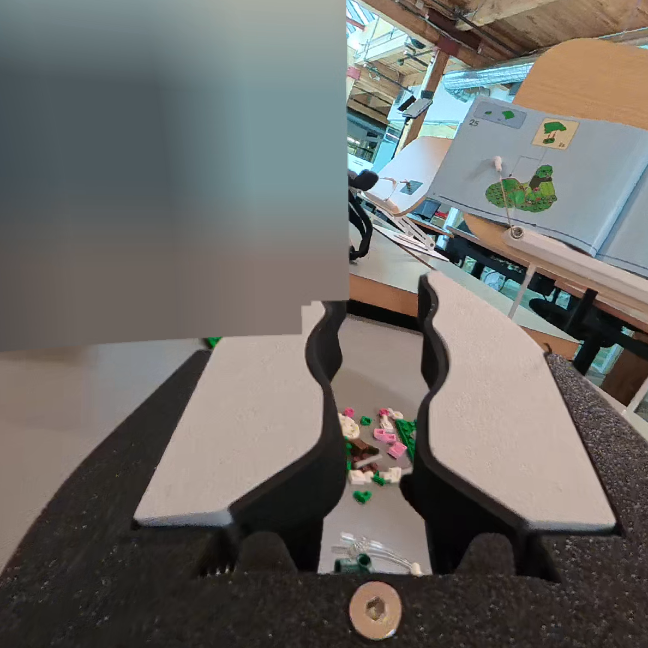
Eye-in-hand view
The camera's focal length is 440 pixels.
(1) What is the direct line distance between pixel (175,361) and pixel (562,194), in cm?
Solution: Around 36.5 centimetres, point to point.
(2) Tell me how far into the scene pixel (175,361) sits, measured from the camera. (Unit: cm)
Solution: That's 31.7 centimetres.
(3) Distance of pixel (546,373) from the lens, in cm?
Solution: 8.3 centimetres, roughly.
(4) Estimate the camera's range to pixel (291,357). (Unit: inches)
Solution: The depth is 3.7 inches.
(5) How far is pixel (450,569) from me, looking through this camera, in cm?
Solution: Approximately 21.6 centimetres.
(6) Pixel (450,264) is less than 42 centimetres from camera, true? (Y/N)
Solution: N
